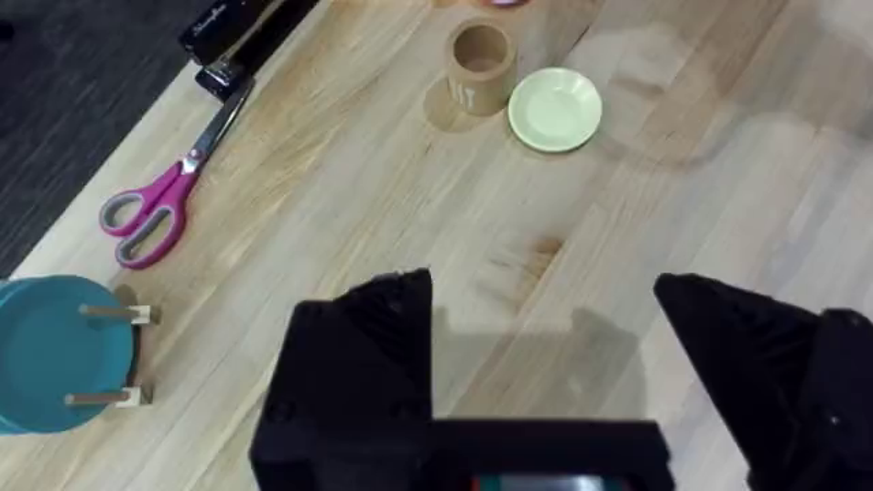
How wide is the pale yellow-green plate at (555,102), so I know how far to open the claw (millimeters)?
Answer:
79 mm
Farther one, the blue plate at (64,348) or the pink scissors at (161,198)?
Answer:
The pink scissors
